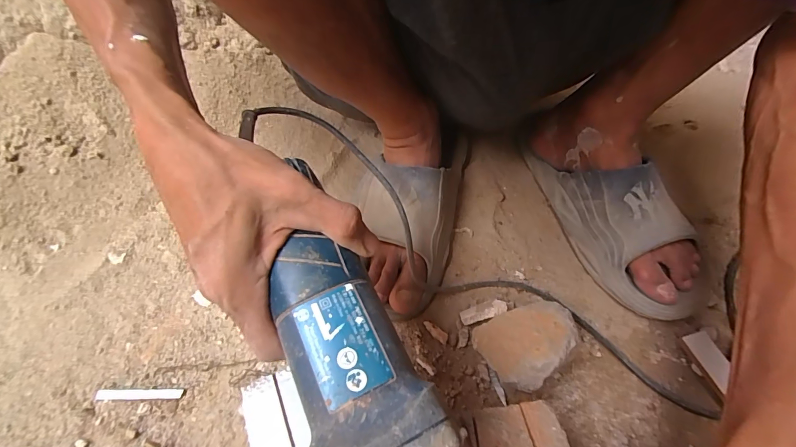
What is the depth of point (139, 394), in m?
0.33
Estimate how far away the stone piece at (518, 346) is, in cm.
33.4
